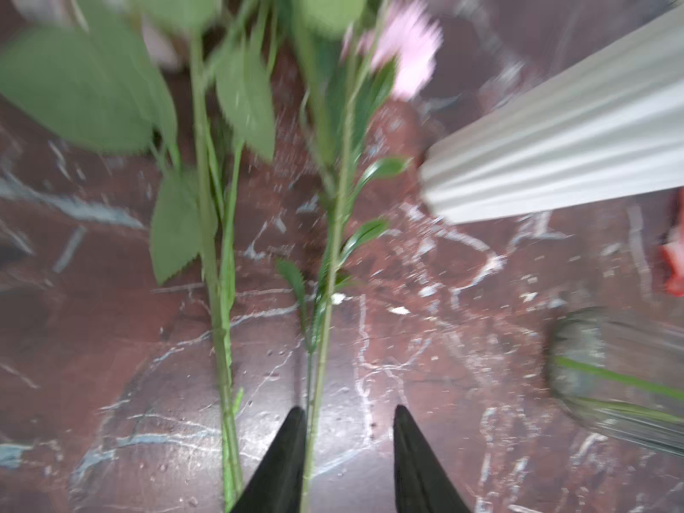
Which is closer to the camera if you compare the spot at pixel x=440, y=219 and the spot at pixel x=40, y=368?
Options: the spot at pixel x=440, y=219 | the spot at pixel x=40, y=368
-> the spot at pixel x=40, y=368
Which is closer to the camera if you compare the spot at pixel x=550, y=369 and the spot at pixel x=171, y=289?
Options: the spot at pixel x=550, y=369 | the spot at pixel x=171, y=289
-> the spot at pixel x=171, y=289
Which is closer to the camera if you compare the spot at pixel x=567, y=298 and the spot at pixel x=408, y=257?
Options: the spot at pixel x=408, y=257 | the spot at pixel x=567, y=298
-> the spot at pixel x=408, y=257
